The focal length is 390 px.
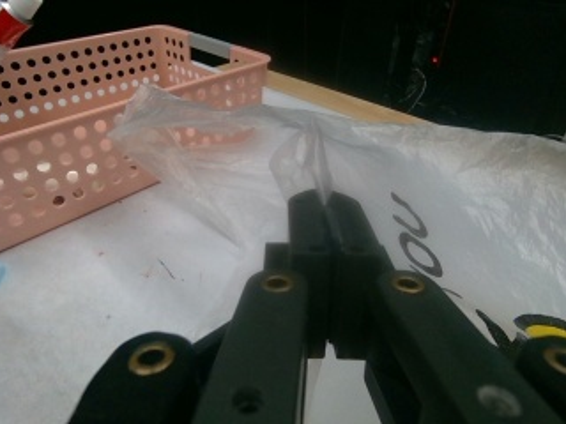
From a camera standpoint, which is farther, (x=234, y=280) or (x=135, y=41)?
(x=135, y=41)

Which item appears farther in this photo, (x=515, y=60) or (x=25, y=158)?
(x=515, y=60)

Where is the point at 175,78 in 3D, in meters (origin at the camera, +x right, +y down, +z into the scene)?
(-0.136, -0.170, 0.491)

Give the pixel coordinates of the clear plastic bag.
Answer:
(207, 168)

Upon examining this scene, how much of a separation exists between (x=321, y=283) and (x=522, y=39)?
1.79 metres

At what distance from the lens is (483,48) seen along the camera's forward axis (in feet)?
5.29

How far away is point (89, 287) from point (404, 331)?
239mm

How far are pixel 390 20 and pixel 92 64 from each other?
149.5 centimetres

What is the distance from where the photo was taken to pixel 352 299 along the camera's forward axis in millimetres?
79

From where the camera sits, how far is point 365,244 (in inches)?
3.24

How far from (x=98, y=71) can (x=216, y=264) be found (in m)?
0.32

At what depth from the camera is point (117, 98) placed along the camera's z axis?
18.82 inches

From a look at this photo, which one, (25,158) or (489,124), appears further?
(489,124)

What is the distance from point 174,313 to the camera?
0.23m

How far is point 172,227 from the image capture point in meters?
0.29

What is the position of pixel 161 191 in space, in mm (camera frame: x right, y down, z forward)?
(-104, -17, 332)

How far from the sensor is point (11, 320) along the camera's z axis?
229 mm

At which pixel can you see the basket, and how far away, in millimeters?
[48, 133], 257 millimeters

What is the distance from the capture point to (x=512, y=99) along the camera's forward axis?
5.114ft
